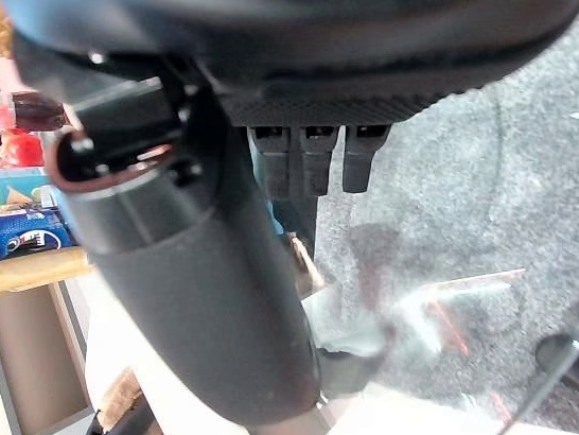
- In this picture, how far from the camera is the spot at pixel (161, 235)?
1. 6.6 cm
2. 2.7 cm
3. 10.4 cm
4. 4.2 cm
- 1
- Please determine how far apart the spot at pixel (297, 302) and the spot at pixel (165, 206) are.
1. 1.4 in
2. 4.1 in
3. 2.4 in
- 3
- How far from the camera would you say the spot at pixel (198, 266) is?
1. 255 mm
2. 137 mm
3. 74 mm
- 3
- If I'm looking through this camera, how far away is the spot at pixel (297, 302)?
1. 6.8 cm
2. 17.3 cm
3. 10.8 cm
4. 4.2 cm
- 3
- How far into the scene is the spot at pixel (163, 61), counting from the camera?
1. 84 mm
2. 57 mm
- 2
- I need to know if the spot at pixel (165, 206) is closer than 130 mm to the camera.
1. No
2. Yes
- 2
